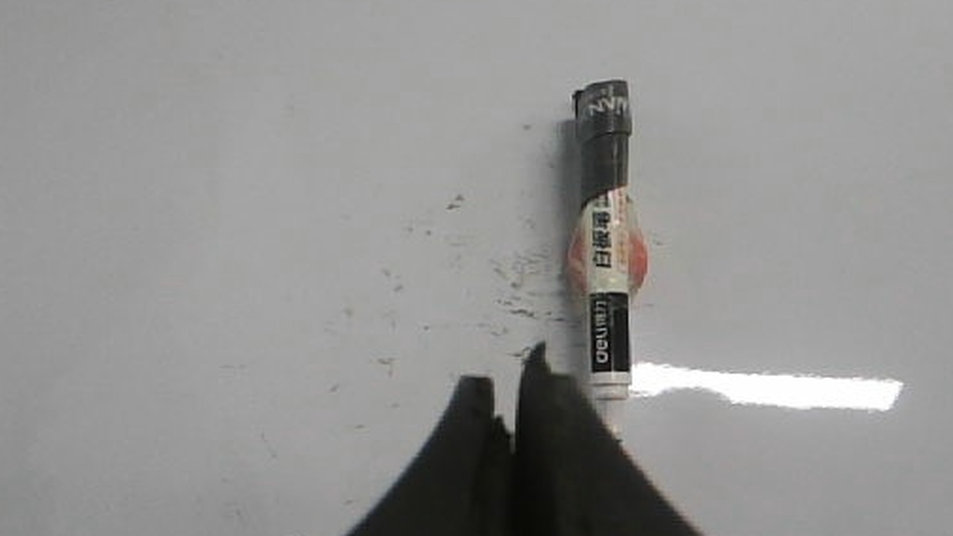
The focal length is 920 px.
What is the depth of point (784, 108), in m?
0.37
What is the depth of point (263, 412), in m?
0.34
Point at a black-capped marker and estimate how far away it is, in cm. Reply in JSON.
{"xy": [606, 255], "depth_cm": 32.9}
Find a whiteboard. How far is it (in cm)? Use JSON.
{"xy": [200, 104], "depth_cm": 37.2}
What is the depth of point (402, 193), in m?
0.36
